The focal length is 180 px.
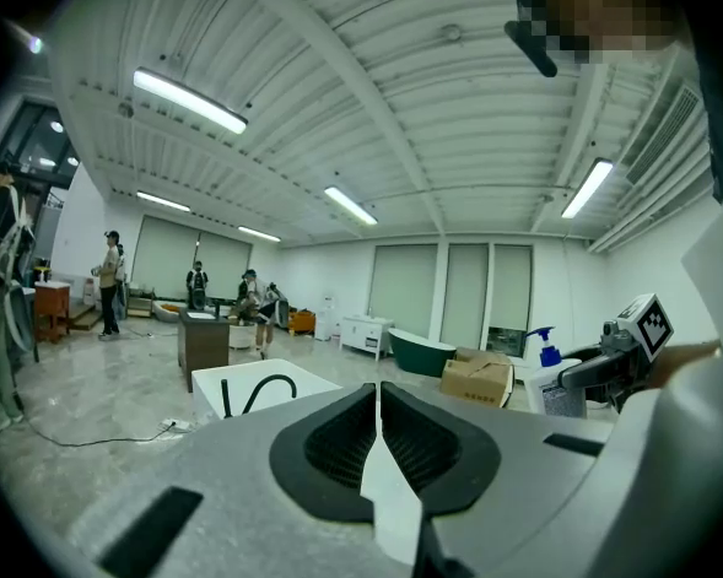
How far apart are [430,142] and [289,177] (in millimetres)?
2059

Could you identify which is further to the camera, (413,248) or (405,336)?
(413,248)

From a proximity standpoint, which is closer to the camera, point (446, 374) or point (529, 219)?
point (446, 374)

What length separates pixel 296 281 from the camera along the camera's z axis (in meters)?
5.556

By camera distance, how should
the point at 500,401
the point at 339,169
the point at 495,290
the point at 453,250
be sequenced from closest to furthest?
the point at 500,401, the point at 339,169, the point at 495,290, the point at 453,250

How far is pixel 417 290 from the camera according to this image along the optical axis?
379.6cm

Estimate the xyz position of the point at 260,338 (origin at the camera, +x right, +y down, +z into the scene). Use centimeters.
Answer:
(-166.5, 80.4, 281.7)

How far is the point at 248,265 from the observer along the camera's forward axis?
17.436 ft

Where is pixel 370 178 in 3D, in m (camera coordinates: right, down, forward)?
(0.110, -1.577, 2.418)

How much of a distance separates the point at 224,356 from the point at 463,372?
2.702m

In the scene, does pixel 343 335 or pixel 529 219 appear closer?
pixel 529 219

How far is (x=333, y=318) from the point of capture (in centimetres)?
470.9

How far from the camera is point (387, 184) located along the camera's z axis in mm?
2510

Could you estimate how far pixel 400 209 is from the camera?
312.8 cm

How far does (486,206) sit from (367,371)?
3.323 metres

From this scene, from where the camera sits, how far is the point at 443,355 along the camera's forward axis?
8.980 ft

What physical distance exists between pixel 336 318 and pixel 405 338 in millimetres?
2093

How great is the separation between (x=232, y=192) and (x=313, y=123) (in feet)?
7.888

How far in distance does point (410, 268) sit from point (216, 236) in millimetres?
5509

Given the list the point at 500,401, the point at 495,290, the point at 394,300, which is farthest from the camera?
the point at 394,300

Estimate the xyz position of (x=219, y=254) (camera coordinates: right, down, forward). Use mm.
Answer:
(-4226, -1026, 4749)

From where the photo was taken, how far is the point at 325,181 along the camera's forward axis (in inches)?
101.94

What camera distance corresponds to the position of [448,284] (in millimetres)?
3502
